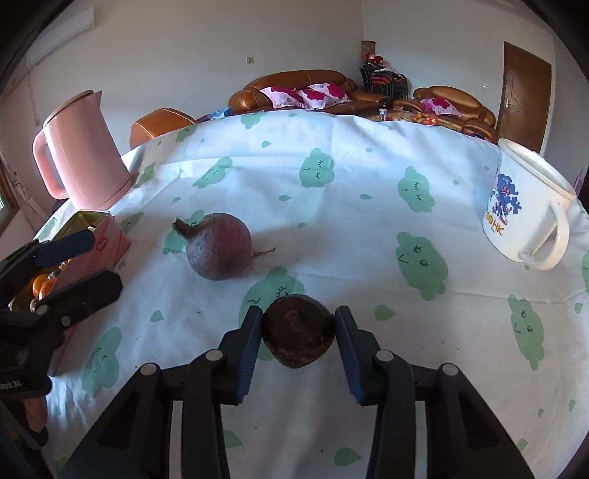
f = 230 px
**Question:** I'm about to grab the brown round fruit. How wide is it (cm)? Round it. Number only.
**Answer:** 4

